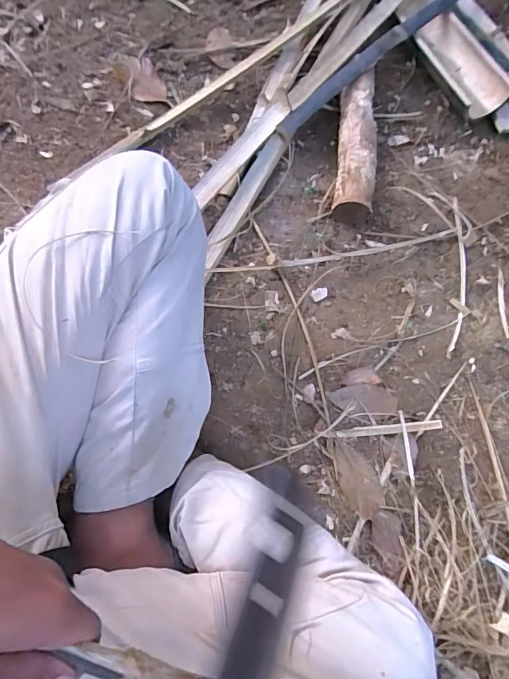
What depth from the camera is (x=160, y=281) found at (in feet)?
1.422

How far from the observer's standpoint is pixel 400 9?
83.9 cm

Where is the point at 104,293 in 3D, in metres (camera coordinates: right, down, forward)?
(-0.138, -0.042, 0.411)

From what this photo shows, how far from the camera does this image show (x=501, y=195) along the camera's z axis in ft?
2.495

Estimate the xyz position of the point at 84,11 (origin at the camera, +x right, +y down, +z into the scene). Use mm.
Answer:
(-339, -654, 895)

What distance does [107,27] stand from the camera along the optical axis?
873 mm

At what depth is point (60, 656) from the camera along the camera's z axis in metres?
0.235

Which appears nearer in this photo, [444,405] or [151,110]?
[444,405]

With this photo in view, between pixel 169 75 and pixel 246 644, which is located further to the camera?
pixel 169 75

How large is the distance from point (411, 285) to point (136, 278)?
1.477ft

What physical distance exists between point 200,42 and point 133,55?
0.422 feet

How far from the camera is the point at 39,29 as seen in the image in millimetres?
867

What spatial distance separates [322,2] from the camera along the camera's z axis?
2.699 ft

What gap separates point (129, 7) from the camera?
35.19 inches

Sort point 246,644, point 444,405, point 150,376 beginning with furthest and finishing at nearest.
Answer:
point 444,405 > point 150,376 > point 246,644

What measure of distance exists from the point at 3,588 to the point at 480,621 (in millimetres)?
557

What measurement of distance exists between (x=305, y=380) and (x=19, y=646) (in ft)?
1.558

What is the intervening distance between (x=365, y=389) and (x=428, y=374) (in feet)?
0.329

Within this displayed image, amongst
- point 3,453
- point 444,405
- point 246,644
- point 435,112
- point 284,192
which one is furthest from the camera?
point 435,112

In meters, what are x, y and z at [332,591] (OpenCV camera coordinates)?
(0.067, 0.215, 0.383)

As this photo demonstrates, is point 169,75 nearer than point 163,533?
No

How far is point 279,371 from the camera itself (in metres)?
0.645

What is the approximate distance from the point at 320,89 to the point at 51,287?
1.940 feet
